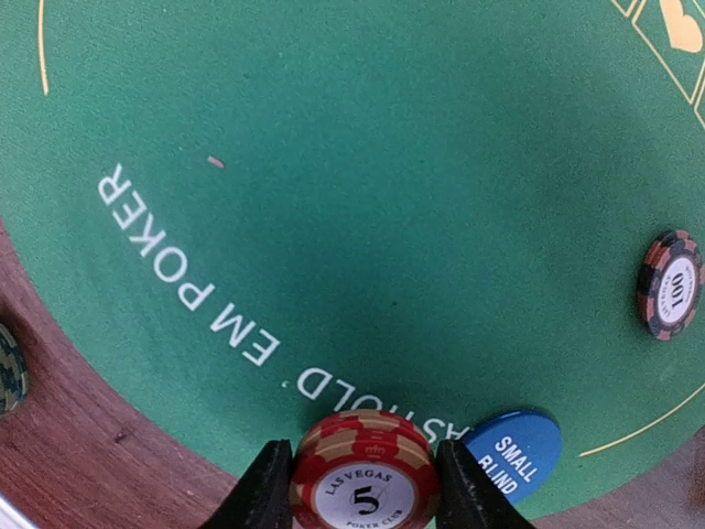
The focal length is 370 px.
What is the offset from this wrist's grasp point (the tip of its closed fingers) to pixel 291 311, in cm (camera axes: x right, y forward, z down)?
(-2.0, 0.8, -4.1)

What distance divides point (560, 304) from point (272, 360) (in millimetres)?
91

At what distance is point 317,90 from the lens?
0.089 m

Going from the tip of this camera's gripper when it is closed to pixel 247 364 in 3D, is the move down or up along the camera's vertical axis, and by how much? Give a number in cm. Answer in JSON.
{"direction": "up", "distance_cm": 2.5}

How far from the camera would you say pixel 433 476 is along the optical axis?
0.272 feet

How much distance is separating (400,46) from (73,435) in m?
0.174

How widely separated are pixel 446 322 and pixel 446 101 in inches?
2.43

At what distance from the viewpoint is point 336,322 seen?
4.01 inches

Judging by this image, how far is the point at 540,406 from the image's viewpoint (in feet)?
0.378

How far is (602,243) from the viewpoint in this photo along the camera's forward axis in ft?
0.347

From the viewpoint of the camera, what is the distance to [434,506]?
0.271ft

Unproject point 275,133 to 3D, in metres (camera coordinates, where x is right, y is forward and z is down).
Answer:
(-0.021, 0.091, -0.033)

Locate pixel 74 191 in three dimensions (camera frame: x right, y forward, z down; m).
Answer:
(-0.084, 0.087, -0.021)

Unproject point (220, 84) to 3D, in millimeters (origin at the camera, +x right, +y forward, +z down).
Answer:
(-36, 86, -47)

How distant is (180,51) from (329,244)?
0.069 metres

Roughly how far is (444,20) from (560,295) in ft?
0.297

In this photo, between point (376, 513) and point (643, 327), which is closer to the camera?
point (376, 513)

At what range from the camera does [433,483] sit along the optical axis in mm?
83

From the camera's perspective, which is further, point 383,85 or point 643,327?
point 643,327

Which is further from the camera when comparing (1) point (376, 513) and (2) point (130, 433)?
(2) point (130, 433)

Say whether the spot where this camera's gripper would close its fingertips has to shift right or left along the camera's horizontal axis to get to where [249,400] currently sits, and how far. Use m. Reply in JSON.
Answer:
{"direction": "left", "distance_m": 0.034}

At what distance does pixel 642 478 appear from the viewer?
0.454ft

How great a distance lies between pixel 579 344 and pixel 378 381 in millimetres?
72

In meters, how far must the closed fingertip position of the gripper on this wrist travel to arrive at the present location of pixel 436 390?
0.032

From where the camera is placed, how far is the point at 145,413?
0.102 m
